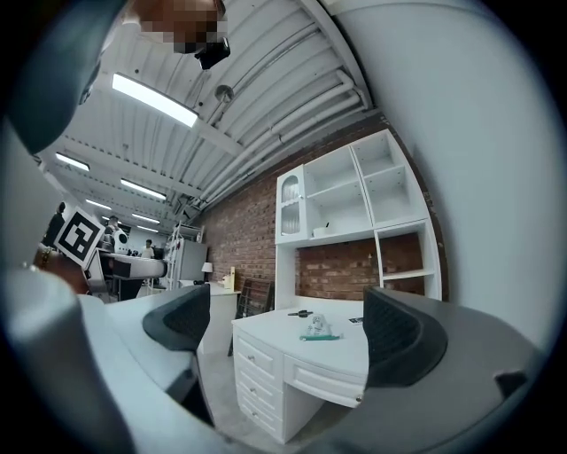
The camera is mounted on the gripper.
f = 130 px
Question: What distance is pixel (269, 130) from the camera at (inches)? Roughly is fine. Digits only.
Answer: 54

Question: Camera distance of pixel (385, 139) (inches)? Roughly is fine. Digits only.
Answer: 28

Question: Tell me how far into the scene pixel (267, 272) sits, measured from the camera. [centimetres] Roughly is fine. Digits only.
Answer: 147

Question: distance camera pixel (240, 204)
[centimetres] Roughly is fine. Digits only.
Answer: 226

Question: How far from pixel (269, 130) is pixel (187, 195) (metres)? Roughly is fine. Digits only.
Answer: 3.27

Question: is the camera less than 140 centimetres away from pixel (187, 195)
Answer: No.

